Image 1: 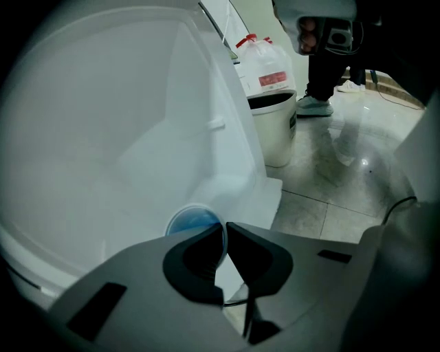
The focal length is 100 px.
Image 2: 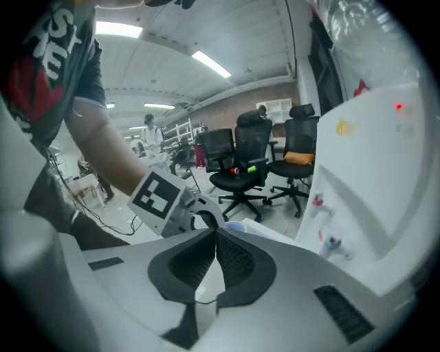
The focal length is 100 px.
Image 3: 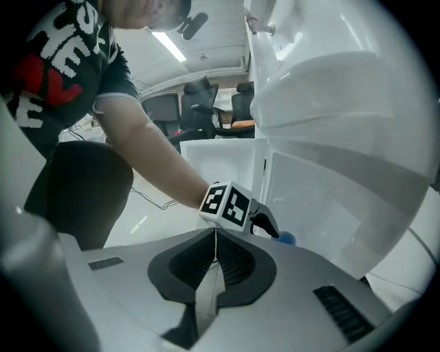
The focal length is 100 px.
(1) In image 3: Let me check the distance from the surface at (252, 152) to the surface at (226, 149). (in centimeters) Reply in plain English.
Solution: Best guess: 8.1 centimeters.
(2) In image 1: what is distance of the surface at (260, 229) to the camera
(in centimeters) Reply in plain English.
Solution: It's roughly 7.7 centimeters from the lens.
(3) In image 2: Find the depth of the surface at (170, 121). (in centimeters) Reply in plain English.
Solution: About 462.5 centimeters from the camera.
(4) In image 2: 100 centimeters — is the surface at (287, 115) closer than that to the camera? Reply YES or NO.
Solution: NO
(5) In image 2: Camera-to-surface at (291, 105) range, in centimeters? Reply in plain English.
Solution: The camera is 217.5 centimeters from the surface at (291, 105).
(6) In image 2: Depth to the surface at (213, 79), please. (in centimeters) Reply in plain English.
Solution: Roughly 240.2 centimeters from the viewpoint.
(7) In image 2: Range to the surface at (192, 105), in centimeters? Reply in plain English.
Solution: Around 373.3 centimeters.
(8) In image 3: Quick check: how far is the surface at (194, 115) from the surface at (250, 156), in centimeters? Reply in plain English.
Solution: Roughly 105.3 centimeters.
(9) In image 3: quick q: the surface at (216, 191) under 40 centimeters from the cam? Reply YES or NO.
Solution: YES
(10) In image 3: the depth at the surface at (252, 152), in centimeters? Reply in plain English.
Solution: Its depth is about 28.9 centimeters.
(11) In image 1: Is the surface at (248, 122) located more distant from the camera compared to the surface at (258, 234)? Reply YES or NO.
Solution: YES
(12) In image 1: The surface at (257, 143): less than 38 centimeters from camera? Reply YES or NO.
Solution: YES
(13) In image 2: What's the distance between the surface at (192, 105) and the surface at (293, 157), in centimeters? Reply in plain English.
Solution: Looks like 427.1 centimeters.
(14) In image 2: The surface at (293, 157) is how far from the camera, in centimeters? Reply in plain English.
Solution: Close to 110.2 centimeters.
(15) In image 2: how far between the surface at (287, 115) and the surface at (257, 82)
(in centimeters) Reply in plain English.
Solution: Just about 127.7 centimeters.
